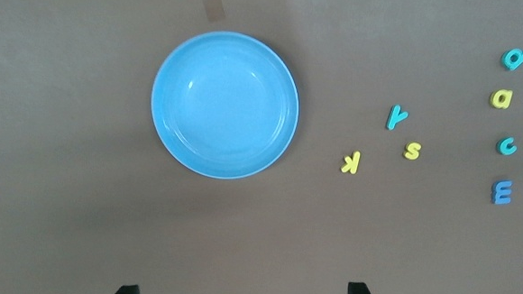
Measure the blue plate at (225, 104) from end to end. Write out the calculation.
Actual size ≈ 19.6 cm
Edge pixels: (151, 105), (298, 105)
Size in pixels = 298 - 151 = 147 px
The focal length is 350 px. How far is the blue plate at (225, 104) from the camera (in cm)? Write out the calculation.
Depth = focal length · actual size / size in pixels = 350 · 19.6 / 147 = 46.7 cm
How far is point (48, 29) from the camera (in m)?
0.46
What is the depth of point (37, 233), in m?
0.54
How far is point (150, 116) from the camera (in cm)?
49.6
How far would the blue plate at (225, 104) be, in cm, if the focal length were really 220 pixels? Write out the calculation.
Depth = focal length · actual size / size in pixels = 220 · 19.6 / 147 = 29.3 cm
